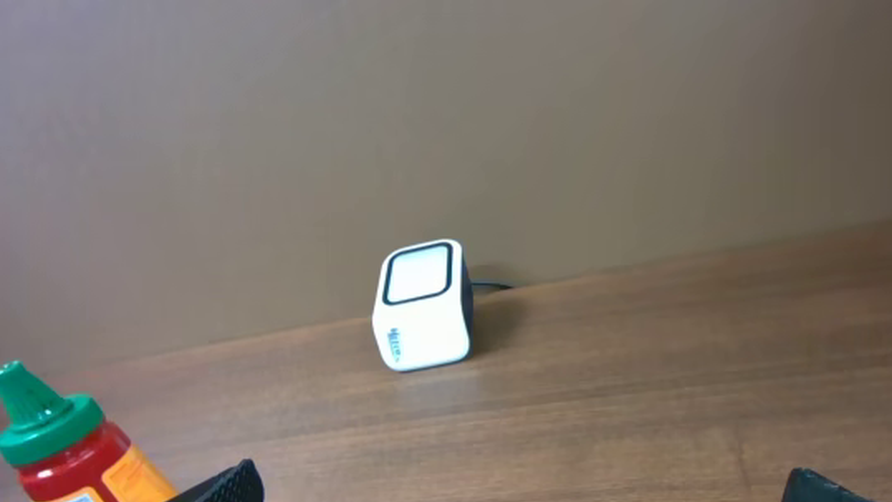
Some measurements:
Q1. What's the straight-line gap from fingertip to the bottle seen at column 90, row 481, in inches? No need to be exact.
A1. 11 in

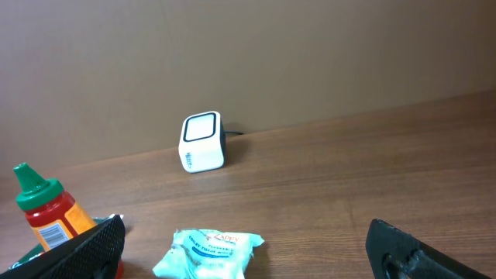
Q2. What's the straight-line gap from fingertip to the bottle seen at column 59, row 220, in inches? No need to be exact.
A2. 11 in

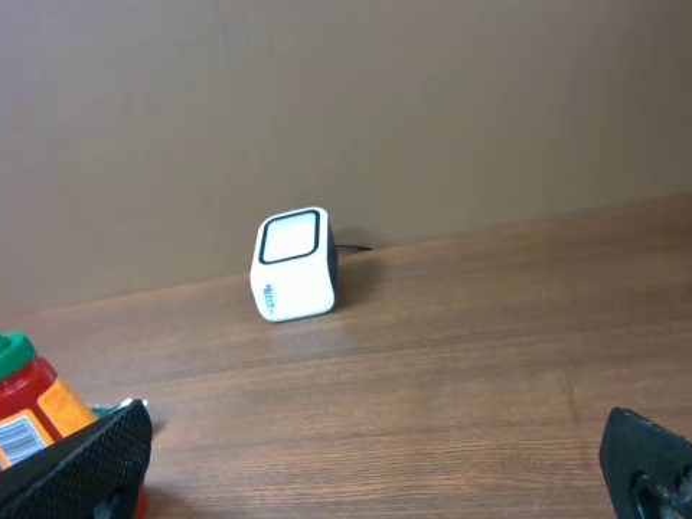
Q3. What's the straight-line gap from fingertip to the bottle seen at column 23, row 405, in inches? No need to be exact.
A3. 11 in

